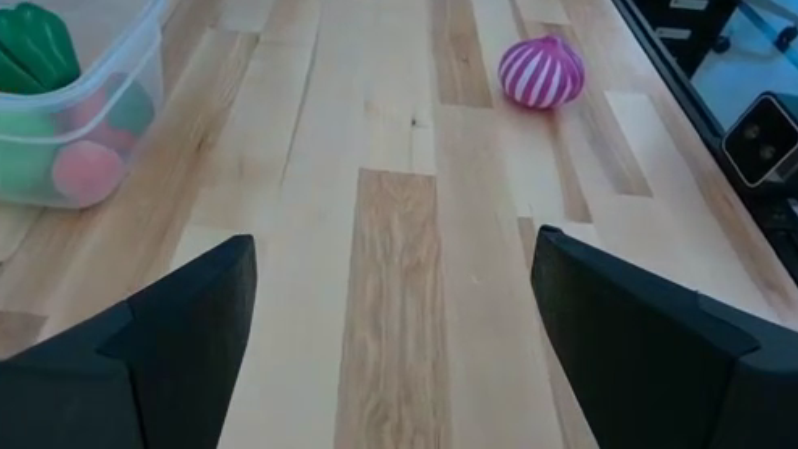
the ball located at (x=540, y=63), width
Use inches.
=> 2.1 in
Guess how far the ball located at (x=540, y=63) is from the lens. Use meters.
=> 0.346 m
